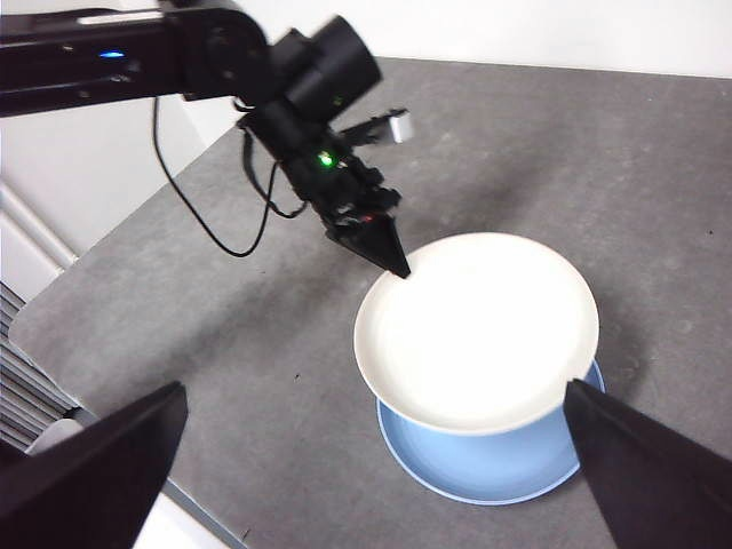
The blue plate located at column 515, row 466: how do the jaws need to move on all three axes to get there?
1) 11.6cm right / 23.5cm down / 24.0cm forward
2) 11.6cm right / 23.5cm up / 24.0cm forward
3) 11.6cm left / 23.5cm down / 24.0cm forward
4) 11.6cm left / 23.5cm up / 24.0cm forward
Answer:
1
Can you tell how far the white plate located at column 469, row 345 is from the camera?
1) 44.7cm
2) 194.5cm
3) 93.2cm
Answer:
1
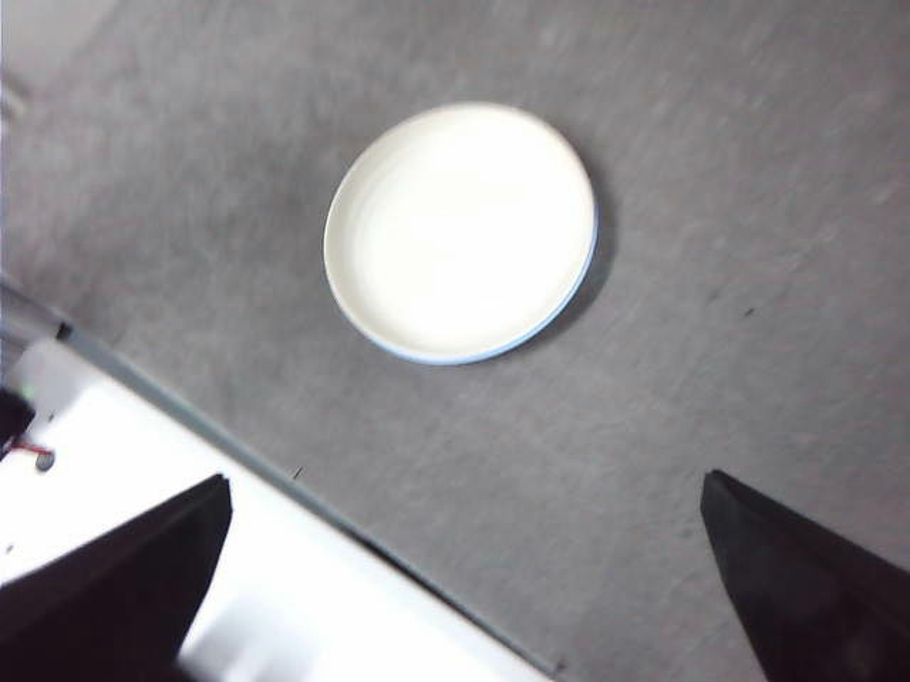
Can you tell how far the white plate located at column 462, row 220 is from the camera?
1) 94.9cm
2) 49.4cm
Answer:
2
